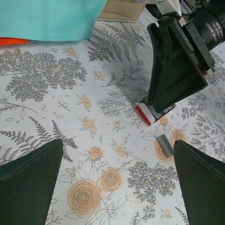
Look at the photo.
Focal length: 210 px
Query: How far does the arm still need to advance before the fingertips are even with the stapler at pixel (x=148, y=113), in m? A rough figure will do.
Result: about 0.14 metres
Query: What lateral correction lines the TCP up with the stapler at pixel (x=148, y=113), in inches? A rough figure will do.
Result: right: 2 inches
